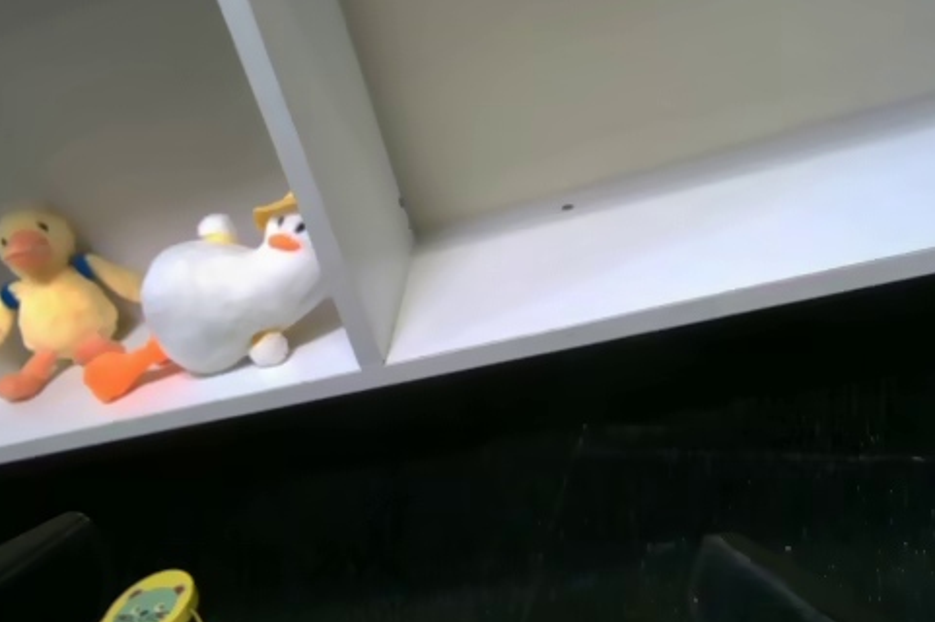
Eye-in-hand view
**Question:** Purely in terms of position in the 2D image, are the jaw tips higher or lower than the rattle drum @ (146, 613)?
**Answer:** higher

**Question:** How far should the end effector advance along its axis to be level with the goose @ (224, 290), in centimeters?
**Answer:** 25.2

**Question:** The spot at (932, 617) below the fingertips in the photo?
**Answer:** yes

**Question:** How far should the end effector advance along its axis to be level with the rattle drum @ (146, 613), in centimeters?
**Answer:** 11.4

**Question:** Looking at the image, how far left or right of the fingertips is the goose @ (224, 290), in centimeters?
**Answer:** left: 12.5

